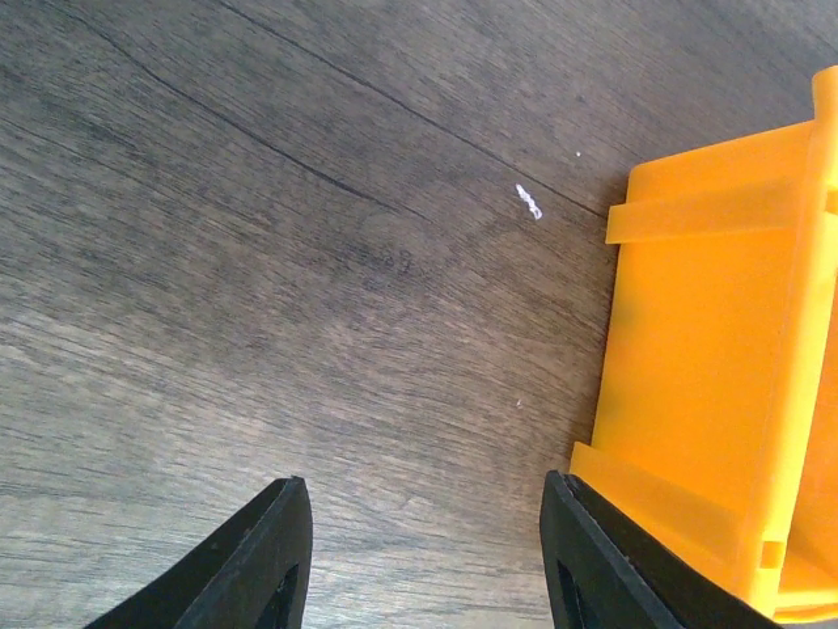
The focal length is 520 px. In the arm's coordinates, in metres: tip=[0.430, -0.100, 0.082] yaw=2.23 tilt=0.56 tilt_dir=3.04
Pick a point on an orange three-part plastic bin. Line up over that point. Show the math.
Orange three-part plastic bin: pixel (714, 446)
Spot straight below the gripper: (335, 422)
Error right in the picture ≈ 0.095 m
Error up in the picture ≈ -0.004 m
Picture right, in the arm's axes = (cos(yaw), sin(yaw)) = (cos(2.23), sin(2.23)) = (-0.612, 0.790)
Picture up, in the arm's axes = (-sin(yaw), cos(yaw)) = (-0.790, -0.612)
Move = error right × picture right + error up × picture up = 0.095 × (-0.612, 0.790) + (-0.004) × (-0.790, -0.612) = (-0.055, 0.077) m
Goal = tip + move = (0.430, -0.100) + (-0.055, 0.077) = (0.375, -0.023) m
Distance to move = √((-0.055)² + 0.077²) = 0.095 m
Already lined up (within 0.02 m)? 0.095 ≥ 0.02, so no
